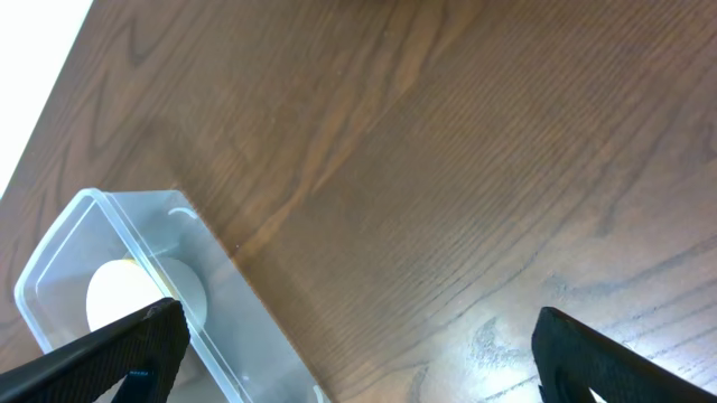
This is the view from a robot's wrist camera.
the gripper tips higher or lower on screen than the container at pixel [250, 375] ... Higher.
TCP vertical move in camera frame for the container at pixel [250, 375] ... Down.
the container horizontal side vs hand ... Left.
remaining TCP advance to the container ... 205mm.
